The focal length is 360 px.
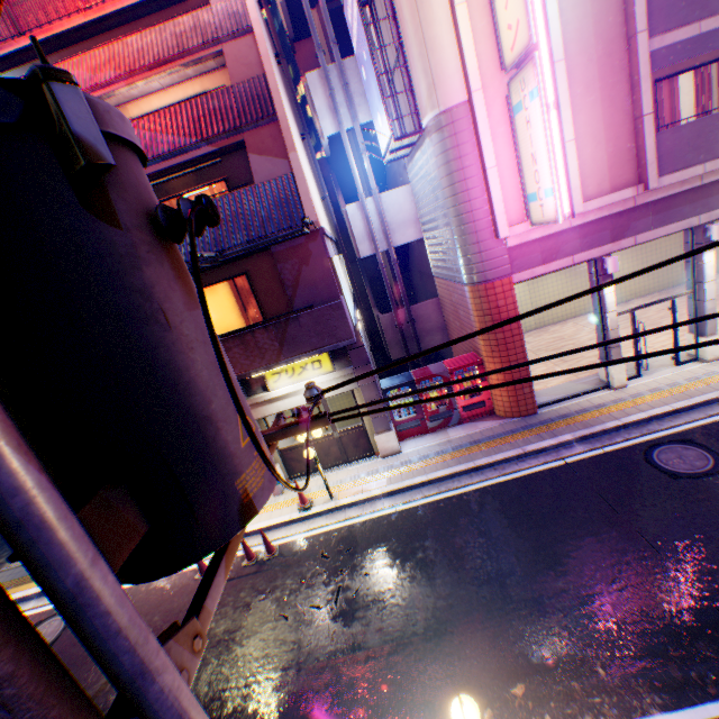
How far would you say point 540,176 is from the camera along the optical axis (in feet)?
27.4

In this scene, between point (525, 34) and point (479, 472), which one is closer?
point (525, 34)

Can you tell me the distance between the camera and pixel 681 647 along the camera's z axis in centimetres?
523

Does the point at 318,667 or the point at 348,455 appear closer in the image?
the point at 318,667

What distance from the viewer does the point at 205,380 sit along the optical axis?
1.38 m

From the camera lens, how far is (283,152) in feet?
32.1

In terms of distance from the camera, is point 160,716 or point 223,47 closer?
point 160,716

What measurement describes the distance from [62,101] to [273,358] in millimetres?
8990

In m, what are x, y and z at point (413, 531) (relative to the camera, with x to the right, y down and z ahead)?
(1.33, 4.21, 8.78)

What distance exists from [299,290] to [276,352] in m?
1.78

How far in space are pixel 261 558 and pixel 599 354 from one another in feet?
39.0

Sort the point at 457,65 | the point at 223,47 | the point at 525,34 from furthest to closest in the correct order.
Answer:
the point at 223,47 > the point at 457,65 > the point at 525,34

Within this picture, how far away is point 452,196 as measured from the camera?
9.95m

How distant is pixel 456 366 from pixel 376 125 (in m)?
8.43

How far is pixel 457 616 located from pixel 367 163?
13.9 m

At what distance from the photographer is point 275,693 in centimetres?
634

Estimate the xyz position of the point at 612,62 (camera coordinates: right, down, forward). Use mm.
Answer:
(6216, -7291, 8820)

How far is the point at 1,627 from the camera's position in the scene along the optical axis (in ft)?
2.52

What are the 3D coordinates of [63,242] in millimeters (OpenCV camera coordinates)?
(-882, -350, 1071)

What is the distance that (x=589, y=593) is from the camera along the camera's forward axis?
6.28m

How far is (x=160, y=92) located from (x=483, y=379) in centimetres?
1481

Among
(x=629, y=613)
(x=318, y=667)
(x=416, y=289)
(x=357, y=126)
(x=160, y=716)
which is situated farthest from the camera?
(x=416, y=289)

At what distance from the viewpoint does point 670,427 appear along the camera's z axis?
9.38 metres
